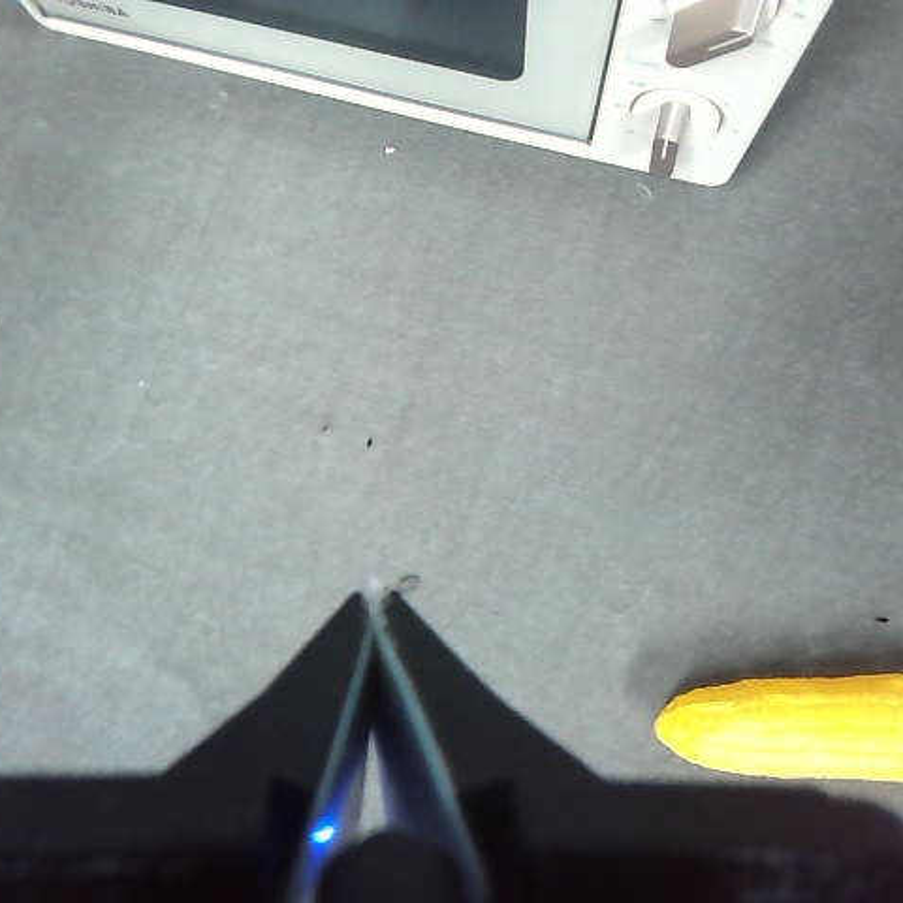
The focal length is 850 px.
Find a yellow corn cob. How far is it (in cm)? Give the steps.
Location: (815, 730)
Edges: (808, 678), (808, 777)
Apparent size = 777 - 678 = 99 px
True size ≈ 4.0 cm
Depth = focal length × true size / apparent size = 850 × 4.0 / 99 = 34.3 cm
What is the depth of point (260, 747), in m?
0.084
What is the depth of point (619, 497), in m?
0.411
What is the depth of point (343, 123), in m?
0.456
